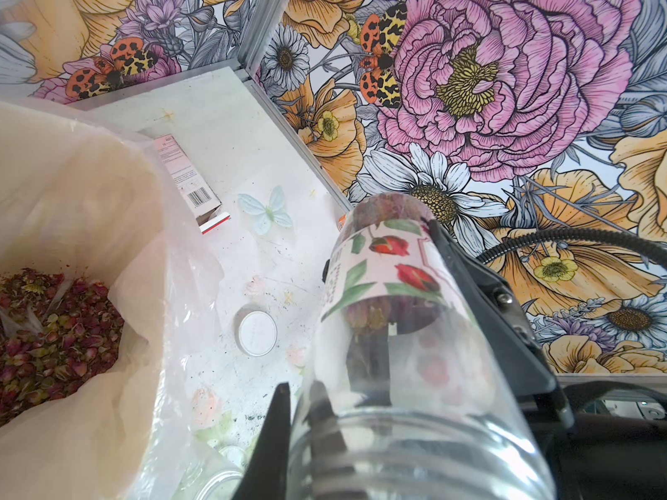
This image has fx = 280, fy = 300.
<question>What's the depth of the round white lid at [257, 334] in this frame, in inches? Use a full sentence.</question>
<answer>In this image, the depth of the round white lid at [257, 334] is roughly 17.3 inches.</answer>
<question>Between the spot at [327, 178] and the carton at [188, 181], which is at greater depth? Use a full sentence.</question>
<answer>When the spot at [327, 178] and the carton at [188, 181] are compared by camera distance, the farther is the spot at [327, 178].</answer>
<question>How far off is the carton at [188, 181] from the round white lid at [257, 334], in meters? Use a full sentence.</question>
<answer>The straight-line distance between the round white lid at [257, 334] and the carton at [188, 181] is 0.248 meters.</answer>
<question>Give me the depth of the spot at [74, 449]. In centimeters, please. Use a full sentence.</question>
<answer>Relative to the camera, the spot at [74, 449] sits at a depth of 12.7 centimeters.</answer>
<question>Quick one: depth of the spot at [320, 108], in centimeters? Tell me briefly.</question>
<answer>The spot at [320, 108] sits 64.7 centimeters from the camera.</answer>
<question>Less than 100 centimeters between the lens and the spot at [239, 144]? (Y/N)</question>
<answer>Y.</answer>
